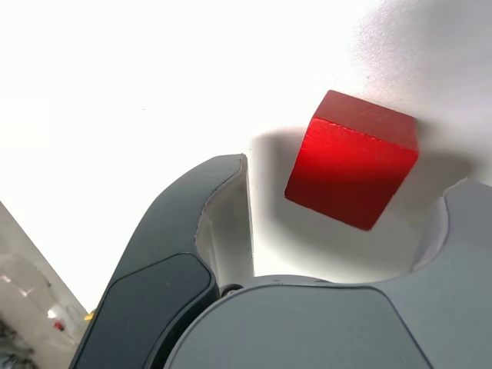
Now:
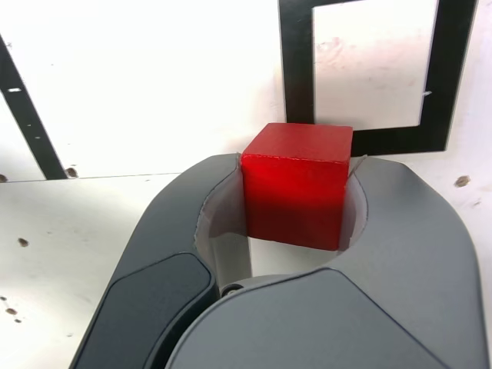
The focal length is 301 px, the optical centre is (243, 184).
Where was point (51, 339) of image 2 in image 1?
out of view
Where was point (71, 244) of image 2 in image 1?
out of view
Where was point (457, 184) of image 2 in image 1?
out of view
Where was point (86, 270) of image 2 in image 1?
out of view
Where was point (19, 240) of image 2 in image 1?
out of view
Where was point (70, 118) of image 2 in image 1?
out of view
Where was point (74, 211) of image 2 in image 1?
out of view
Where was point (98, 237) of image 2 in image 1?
out of view
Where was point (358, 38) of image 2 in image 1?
out of view
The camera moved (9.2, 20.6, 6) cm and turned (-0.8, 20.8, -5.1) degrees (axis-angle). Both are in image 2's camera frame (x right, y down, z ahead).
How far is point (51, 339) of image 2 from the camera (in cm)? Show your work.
In image 1: out of view, so can't triangulate
Depth ~ 35.0 cm
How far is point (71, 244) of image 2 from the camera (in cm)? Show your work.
In image 1: out of view, so can't triangulate
Depth ~ 26.7 cm
